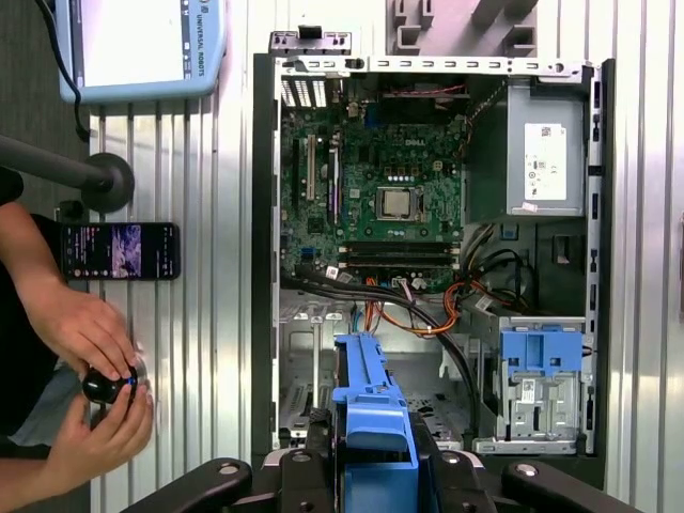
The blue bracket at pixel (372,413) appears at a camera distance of 12.7 cm.
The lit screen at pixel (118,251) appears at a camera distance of 57.8 cm.
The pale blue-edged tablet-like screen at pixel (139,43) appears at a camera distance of 55.5 cm.
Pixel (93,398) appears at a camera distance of 54.5 cm.
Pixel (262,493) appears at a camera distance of 10.1 cm.
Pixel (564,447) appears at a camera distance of 43.1 cm.
